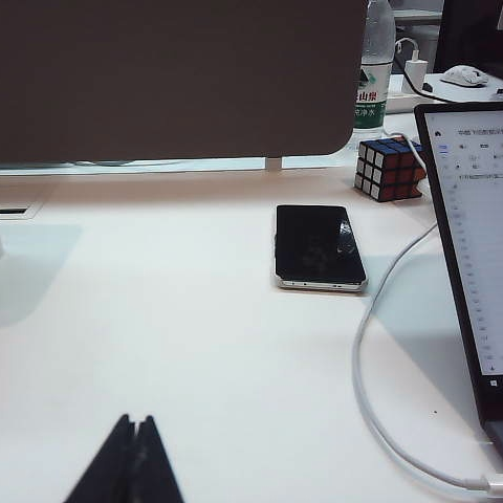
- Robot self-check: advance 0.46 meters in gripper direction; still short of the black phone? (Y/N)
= N
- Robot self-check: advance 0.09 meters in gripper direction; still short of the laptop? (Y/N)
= Y
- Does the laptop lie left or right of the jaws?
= right
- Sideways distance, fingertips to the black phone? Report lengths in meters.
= right: 0.131
